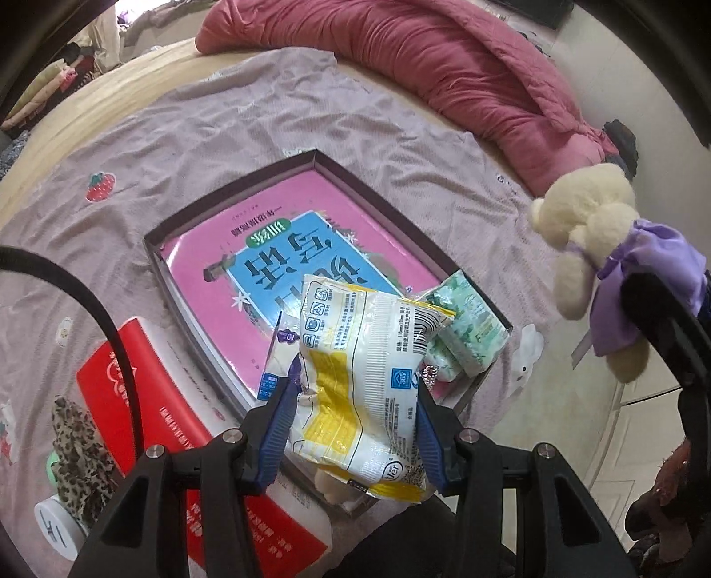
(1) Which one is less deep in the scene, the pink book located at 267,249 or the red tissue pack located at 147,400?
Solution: red tissue pack
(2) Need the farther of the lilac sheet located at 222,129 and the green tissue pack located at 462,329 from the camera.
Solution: lilac sheet
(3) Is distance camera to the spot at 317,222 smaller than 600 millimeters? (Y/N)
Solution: Y
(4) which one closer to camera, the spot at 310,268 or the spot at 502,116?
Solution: spot at 310,268
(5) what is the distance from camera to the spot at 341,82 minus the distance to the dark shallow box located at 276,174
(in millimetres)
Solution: 161
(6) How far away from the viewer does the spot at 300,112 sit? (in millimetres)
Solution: 355
